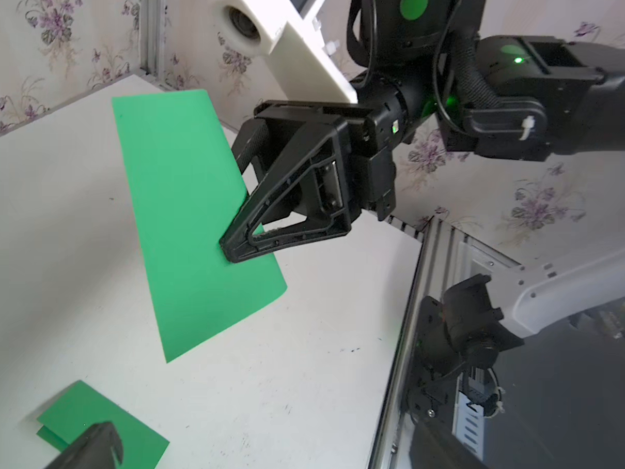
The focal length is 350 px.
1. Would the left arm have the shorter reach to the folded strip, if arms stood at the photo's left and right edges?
yes
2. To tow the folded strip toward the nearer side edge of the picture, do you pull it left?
yes
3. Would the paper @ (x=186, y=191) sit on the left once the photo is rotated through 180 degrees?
no
